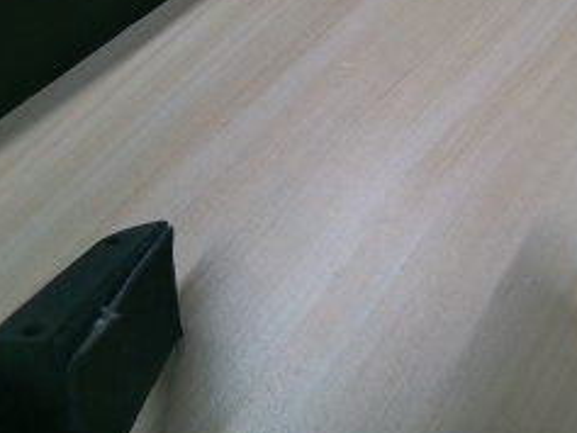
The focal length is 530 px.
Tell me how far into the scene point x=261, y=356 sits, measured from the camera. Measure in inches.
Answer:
~4.1 inches
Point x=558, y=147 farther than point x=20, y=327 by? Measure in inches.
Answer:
~2.3 inches
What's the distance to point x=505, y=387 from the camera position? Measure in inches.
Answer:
~3.9 inches
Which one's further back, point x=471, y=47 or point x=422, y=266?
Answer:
Point x=471, y=47
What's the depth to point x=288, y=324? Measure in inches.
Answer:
~4.2 inches
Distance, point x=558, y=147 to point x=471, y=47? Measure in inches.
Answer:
~1.5 inches
